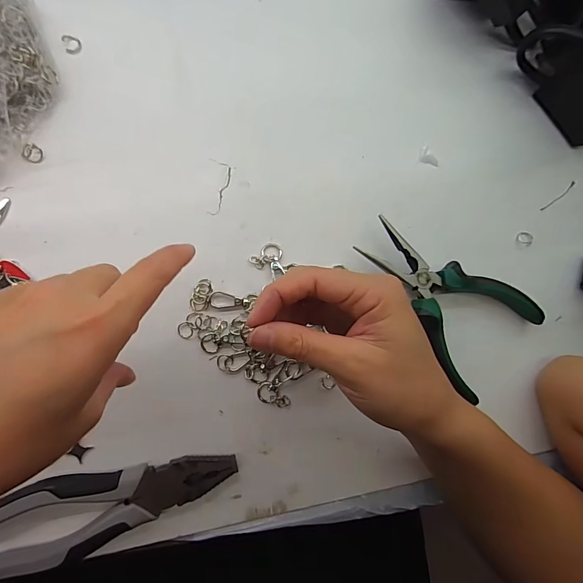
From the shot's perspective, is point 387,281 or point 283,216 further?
point 283,216

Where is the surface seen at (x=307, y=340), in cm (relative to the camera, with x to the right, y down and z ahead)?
(0.8, 2.6, 18.7)

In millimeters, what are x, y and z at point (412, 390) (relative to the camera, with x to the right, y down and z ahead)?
(61, 51, 187)

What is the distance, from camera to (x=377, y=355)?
0.185 meters

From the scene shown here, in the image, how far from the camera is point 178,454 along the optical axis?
10.07 inches

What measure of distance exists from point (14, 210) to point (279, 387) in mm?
233

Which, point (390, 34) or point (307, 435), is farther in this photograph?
point (390, 34)

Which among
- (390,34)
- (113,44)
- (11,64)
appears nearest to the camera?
(11,64)

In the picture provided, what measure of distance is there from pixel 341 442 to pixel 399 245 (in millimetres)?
159

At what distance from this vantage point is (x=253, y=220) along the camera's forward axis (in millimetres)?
285

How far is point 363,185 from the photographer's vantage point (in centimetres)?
30.3

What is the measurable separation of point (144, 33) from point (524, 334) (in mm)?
389

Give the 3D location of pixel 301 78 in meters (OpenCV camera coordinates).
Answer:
(0.007, -0.173, 0.305)

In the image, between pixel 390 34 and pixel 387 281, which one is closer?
pixel 387 281

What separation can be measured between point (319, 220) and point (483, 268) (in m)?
0.144

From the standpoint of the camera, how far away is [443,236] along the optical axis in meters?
0.319

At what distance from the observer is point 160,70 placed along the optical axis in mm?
281

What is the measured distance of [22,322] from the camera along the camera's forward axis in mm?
130

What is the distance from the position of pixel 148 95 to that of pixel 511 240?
1.046ft

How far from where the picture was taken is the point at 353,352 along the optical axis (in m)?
0.184

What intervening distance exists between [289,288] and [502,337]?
0.739 ft

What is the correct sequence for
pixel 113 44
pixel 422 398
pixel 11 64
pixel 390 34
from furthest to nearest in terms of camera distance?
pixel 390 34 > pixel 113 44 > pixel 11 64 > pixel 422 398

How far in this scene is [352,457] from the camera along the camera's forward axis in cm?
27.8
